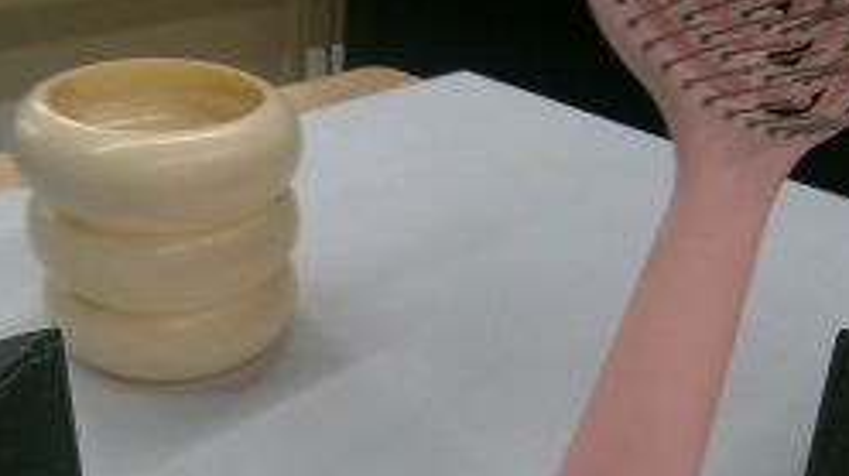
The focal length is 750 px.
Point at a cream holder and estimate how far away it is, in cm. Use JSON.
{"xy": [152, 142], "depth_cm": 23.7}
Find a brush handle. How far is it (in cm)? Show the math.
Location: (682, 354)
Opposite edges: (597, 382), (715, 417)
Apparent size = √((715 - 597)² + (417 - 382)²) = 123 px
Physical size ≈ 2.3 cm
Depth = focal length · physical size / apparent size = 750 · 2.3 / 123 = 14.0 cm
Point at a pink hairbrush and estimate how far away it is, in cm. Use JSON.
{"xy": [778, 29], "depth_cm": 13.6}
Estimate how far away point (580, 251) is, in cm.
40.0
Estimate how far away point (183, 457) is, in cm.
26.2
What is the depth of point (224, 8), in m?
1.62
